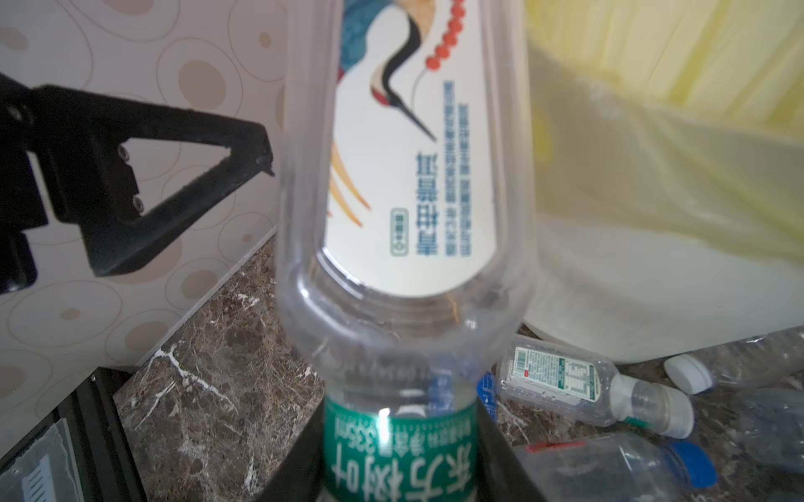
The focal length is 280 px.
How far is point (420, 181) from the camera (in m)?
0.06
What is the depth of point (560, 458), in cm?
24.3
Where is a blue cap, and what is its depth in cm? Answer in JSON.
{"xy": [702, 475], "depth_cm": 23.0}
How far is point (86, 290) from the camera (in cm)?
39.7
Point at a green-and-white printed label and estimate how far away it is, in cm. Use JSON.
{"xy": [389, 459], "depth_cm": 5.7}
